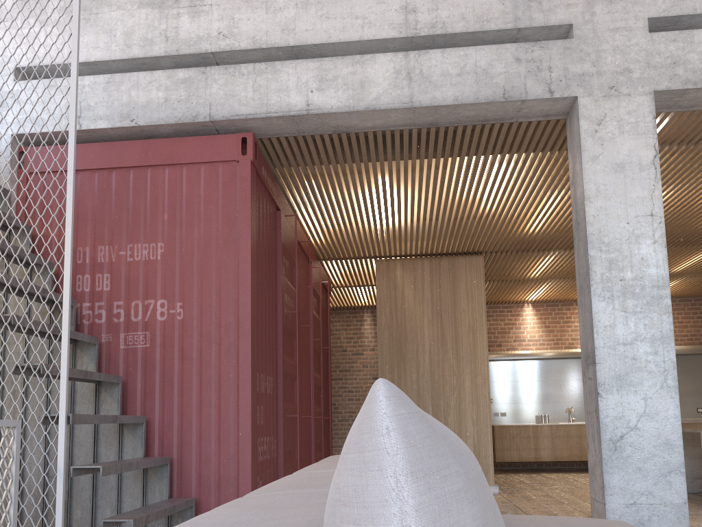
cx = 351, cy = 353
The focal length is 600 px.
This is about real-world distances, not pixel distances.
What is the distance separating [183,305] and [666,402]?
137 inches

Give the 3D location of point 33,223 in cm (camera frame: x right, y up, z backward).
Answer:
(-250, 103, -474)

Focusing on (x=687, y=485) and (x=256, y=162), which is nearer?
(x=256, y=162)

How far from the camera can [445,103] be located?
4.41 m

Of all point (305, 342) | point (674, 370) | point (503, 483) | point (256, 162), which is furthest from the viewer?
point (503, 483)

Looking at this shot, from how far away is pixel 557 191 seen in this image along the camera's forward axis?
6208 millimetres

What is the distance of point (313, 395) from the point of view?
734cm

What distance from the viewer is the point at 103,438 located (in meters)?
4.38

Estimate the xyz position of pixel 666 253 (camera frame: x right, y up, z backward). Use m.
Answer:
(2.17, 0.69, -4.14)

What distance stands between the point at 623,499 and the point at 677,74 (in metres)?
3.01

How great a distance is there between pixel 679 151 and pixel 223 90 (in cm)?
396

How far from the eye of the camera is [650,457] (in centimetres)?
401

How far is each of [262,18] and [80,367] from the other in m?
3.00

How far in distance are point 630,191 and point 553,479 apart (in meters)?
6.20

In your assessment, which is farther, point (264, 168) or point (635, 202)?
point (264, 168)

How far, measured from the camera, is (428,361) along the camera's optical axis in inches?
319

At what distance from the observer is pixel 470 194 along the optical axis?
6177 millimetres

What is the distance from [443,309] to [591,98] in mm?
4070

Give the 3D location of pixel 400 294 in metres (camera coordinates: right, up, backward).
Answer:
(0.67, 0.82, -8.24)

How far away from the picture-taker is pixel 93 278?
15.2 feet

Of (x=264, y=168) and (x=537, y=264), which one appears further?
(x=537, y=264)

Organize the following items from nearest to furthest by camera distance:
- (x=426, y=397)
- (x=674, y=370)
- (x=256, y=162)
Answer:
1. (x=674, y=370)
2. (x=256, y=162)
3. (x=426, y=397)

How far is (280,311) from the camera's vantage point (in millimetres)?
5546
